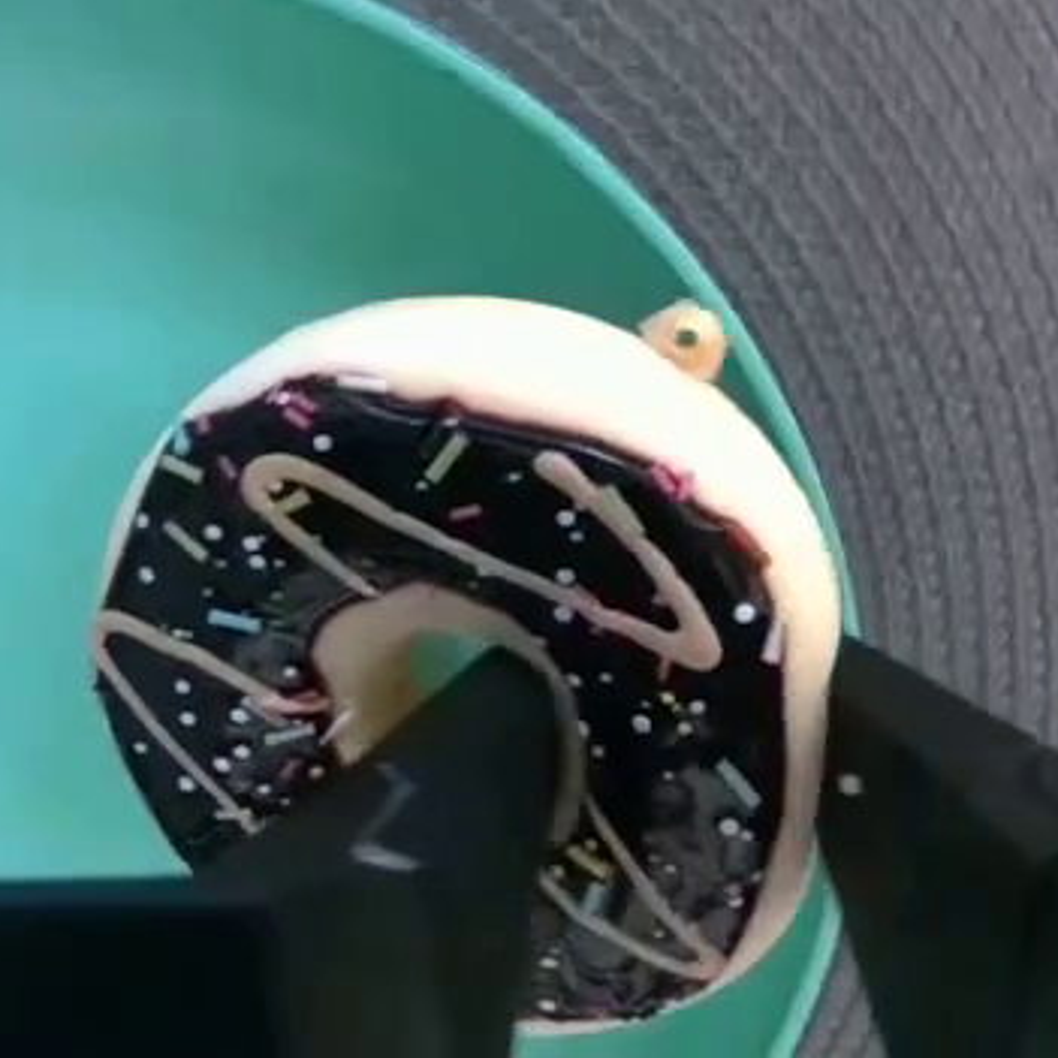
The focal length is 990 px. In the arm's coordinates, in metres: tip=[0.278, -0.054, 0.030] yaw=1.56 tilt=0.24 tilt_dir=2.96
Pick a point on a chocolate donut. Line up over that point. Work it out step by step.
Chocolate donut: at (459, 652)
Where the gripper would land: (693, 678)
Gap right in the image ~ -0.024 m
Gap up in the image ~ 0.007 m
Image right, in the arm's axes = (cos(yaw), sin(yaw)) = (cos(1.56), sin(1.56)) = (0.011, 1.000)
Image up, in the arm's axes = (-sin(yaw), cos(yaw)) = (-1.000, 0.011)
Move = gap right * image right + gap up * image up = -0.024 * (0.011, 1.000) + 0.007 * (-1.000, 0.011) = (-0.007, -0.024) m
New position = tip + move = (0.278, -0.054) + (-0.007, -0.024) = (0.271, -0.078) m
Length of the move = sqrt((-0.007)**2 + (-0.024)**2) = 0.025 m
Lined up before the move (within 0.02 m)? 0.025 >= 0.02, so no
